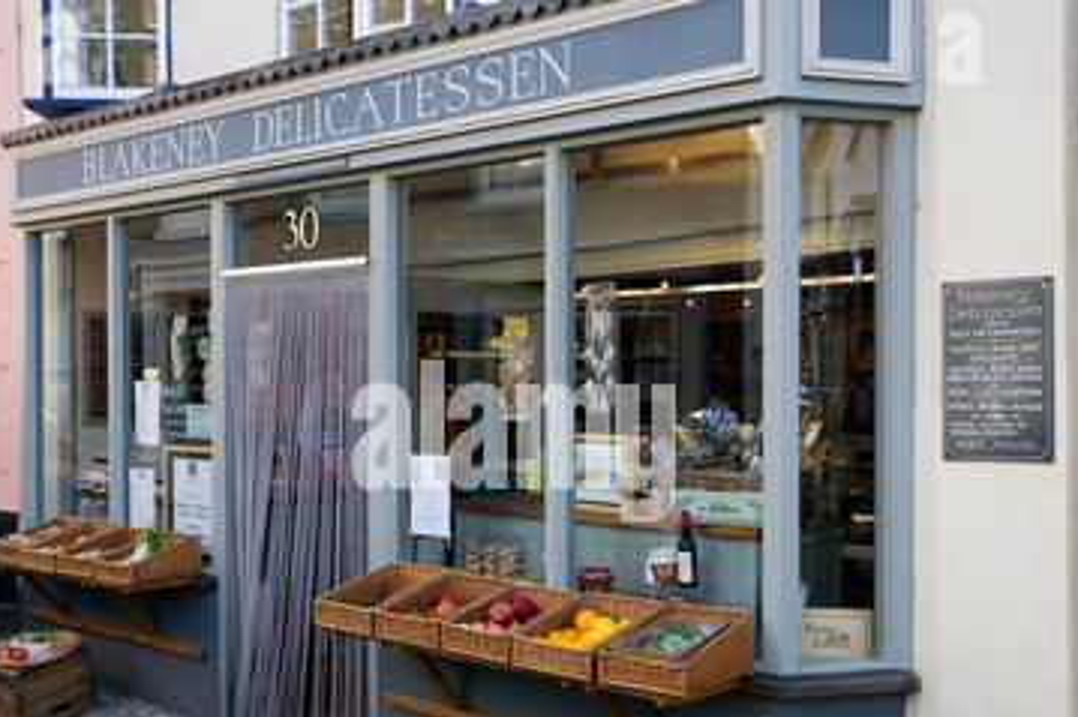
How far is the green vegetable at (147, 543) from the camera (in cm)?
678.5
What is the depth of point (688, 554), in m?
5.176
